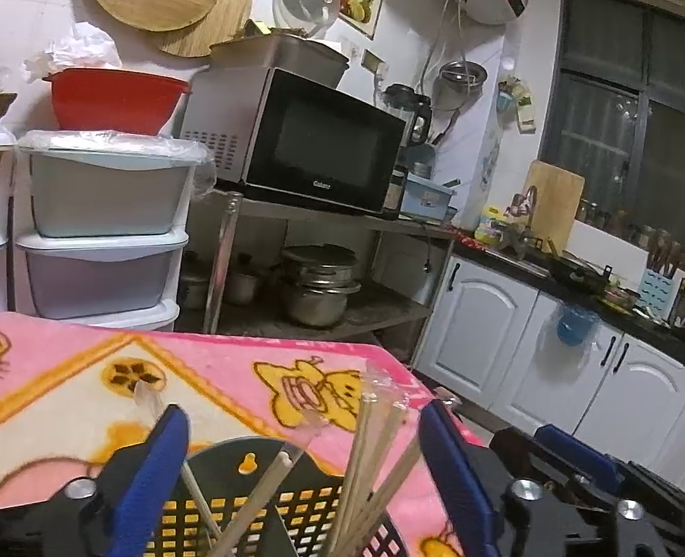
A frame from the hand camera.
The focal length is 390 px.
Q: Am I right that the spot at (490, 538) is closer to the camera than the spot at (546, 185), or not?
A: yes
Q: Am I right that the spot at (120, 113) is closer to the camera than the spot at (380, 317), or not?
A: yes
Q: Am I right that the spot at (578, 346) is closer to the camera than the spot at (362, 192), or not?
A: no
